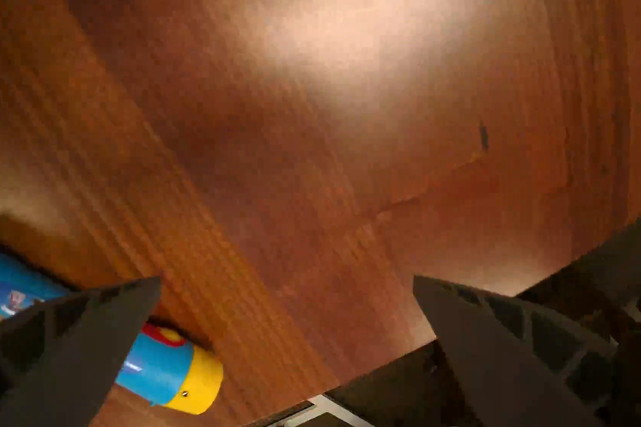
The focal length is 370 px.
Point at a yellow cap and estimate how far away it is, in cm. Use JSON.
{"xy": [204, 376], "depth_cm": 19.3}
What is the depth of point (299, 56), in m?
0.157
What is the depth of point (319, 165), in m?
0.180
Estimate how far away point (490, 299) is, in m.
0.084
